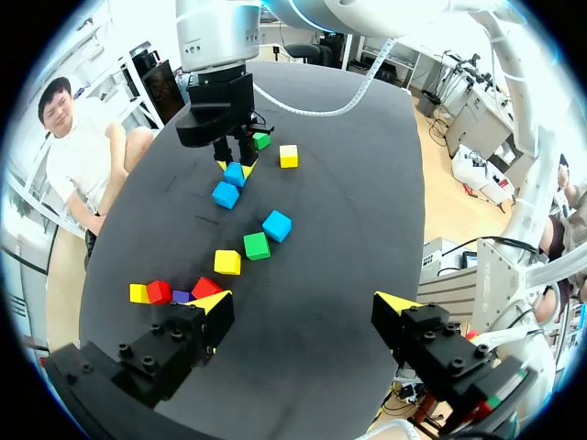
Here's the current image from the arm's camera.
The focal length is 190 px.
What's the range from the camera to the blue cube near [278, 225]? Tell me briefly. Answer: Looks like 26.7 cm.
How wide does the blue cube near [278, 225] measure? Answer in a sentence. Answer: I'd put it at 3.6 cm.
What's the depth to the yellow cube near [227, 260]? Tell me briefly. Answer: Close to 24.5 cm.
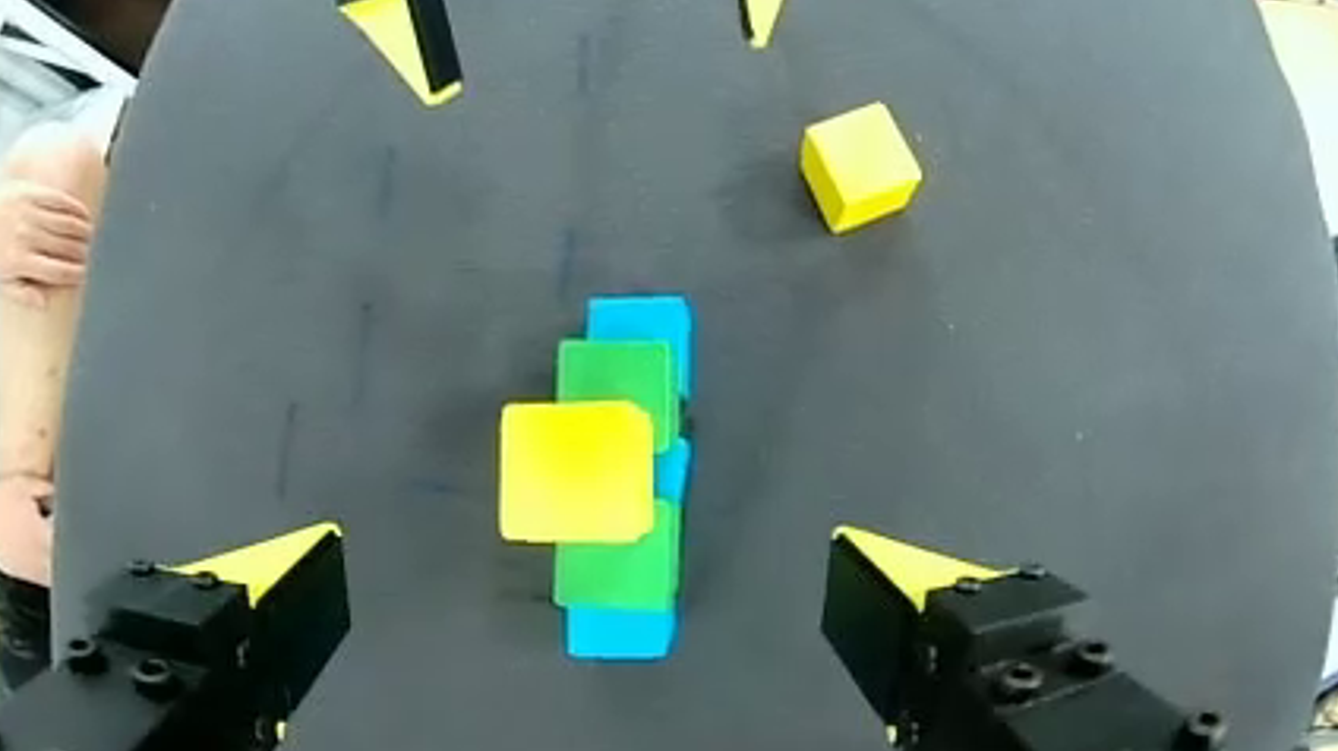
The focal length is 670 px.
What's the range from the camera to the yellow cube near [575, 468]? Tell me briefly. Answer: Looks like 14.0 cm.
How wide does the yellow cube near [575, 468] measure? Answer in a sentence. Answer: I'd put it at 3.3 cm.
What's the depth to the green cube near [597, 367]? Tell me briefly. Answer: Close to 17.5 cm.
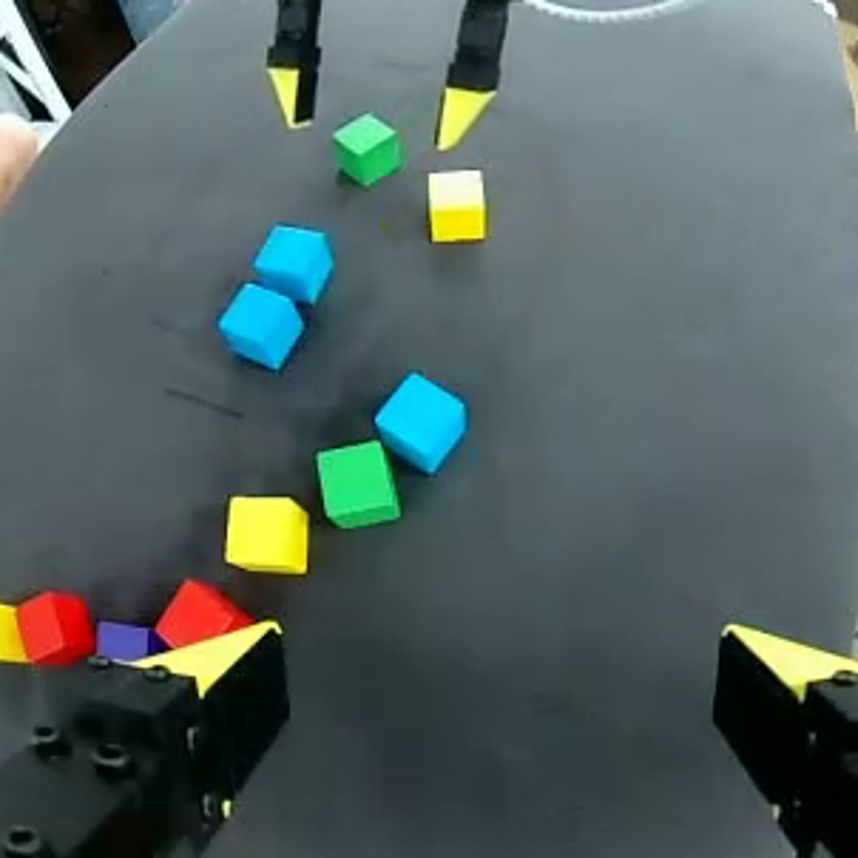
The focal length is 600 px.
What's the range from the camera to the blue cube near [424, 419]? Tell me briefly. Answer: Looks like 26.7 cm.
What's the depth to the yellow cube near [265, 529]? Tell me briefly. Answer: Close to 24.5 cm.
